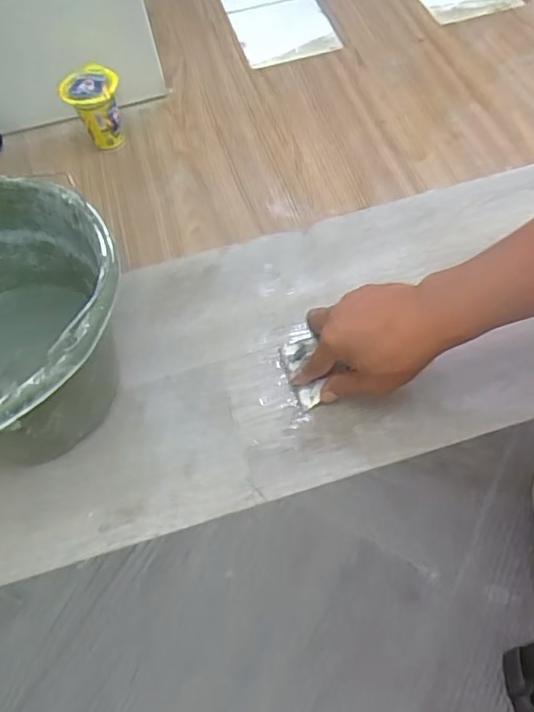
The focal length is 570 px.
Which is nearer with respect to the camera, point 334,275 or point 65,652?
point 65,652

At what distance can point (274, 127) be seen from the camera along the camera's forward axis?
758 mm

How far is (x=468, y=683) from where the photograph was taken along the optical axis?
1.403ft

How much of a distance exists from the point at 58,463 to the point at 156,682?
0.682 ft

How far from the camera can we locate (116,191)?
27.94 inches

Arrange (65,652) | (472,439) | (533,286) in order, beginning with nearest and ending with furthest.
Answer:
(533,286)
(65,652)
(472,439)

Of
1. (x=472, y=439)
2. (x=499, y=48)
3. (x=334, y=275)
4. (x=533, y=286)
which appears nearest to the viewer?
(x=533, y=286)

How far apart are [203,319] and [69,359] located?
0.728 ft

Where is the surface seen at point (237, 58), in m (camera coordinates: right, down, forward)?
(-0.044, -0.440, 0.835)

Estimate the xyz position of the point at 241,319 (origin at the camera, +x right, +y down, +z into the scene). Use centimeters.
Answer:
(-2.7, -3.9, 60.3)

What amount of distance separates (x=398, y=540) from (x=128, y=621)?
0.746ft

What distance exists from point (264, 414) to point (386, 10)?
0.678 metres

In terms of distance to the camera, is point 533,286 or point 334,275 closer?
point 533,286

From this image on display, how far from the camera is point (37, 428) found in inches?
18.20

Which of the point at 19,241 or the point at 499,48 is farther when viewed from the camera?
the point at 499,48

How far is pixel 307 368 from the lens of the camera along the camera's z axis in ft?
1.722

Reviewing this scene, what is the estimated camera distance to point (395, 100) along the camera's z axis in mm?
763

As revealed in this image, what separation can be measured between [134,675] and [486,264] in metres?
0.412

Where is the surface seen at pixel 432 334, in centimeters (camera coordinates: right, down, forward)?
(12.9, -1.7, 44.4)

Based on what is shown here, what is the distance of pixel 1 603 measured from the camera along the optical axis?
48.3cm

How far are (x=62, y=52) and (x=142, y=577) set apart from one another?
2.062 feet

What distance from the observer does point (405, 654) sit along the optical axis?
1.454ft

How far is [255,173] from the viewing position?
716 mm
